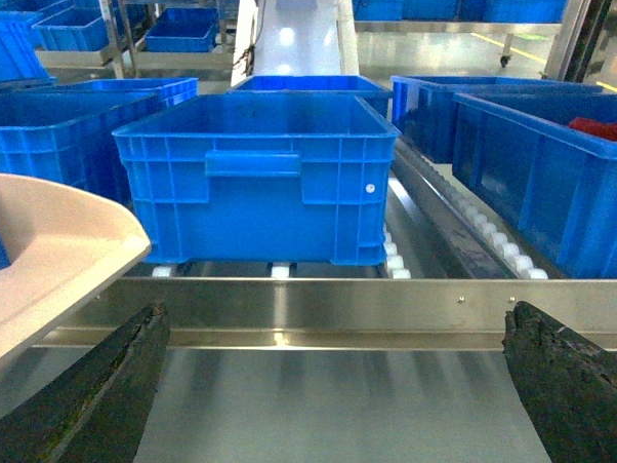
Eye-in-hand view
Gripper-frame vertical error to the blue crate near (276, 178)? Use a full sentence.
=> For the arm to point straight at the blue crate near (276, 178), its up/down shift in gripper coordinates is 11.3 cm down.
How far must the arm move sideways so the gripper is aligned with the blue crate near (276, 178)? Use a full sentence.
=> Measured sideways from the fingers, the position of the blue crate near (276, 178) is 3.8 cm to the left.
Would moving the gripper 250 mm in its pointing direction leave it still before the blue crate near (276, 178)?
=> yes
